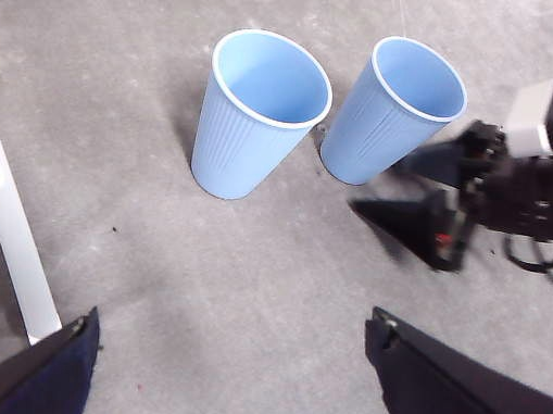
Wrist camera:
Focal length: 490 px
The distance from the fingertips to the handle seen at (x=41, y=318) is 7.8 in.
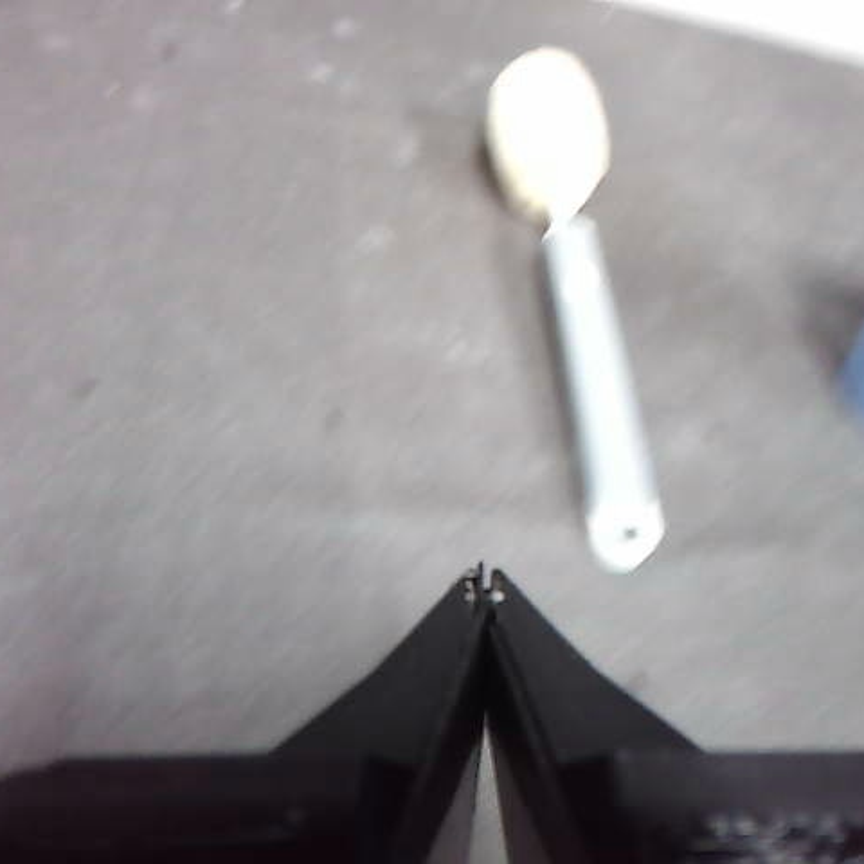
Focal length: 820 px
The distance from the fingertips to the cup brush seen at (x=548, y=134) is 11.5 in.
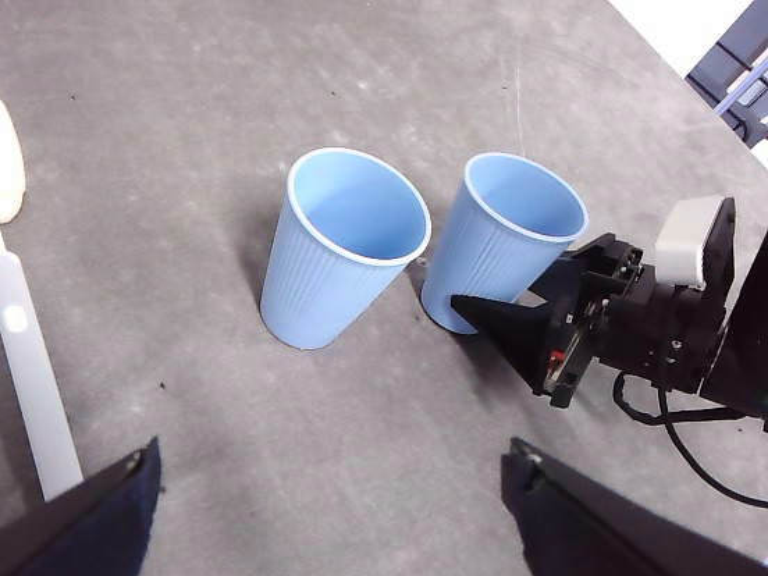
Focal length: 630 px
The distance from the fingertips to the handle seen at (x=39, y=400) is 9.2 in.
